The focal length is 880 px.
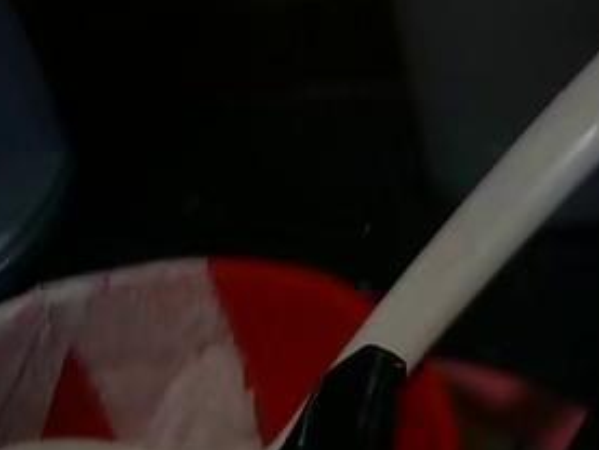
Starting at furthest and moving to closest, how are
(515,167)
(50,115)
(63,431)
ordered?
1. (50,115)
2. (63,431)
3. (515,167)

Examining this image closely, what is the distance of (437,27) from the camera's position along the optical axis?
0.965ft

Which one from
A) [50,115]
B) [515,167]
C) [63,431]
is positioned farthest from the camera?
[50,115]

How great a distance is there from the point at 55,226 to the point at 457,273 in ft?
0.80

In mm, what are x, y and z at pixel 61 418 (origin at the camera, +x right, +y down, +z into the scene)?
(-52, 43, 202)

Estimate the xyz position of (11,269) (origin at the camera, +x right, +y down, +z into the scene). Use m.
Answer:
(-0.103, 0.017, 0.338)

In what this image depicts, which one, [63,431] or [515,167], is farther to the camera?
[63,431]

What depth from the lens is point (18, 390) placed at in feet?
0.65

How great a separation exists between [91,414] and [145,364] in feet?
0.05

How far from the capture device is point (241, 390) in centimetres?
20.1

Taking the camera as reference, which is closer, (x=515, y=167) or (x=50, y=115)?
(x=515, y=167)

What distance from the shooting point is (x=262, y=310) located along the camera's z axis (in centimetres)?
19.8

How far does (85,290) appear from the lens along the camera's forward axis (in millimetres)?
201

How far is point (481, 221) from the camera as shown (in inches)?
5.65

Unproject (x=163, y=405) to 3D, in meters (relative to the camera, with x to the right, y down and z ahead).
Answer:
(-0.030, 0.041, 0.205)

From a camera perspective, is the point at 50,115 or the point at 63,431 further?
the point at 50,115

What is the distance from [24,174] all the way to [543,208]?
24.5 cm

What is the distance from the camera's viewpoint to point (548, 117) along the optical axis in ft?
0.48

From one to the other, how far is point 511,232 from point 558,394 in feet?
0.41

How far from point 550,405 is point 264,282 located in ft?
0.26

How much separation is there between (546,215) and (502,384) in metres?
0.09

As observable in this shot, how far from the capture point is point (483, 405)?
0.22 meters

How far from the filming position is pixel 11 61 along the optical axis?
327mm
